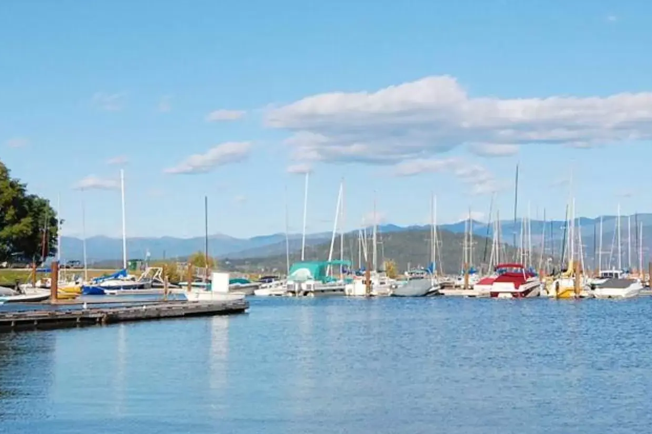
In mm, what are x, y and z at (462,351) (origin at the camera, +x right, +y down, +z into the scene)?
(6099, 5942, 51409)

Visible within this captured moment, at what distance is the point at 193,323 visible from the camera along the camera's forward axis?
79.4 m

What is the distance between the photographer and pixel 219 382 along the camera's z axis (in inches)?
1493

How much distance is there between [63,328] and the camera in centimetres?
7014

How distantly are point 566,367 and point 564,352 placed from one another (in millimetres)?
7510

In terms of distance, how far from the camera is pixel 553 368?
43199 mm

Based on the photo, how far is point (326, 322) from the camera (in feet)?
260

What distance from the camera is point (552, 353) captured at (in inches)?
1998

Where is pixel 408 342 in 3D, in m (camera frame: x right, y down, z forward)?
(4.22, 6.29, 58.69)

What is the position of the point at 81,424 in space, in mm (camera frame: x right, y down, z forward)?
(-5643, 4767, 27342)

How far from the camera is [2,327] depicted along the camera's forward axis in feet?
219

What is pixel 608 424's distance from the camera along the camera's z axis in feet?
91.2

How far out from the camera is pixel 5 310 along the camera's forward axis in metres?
77.2
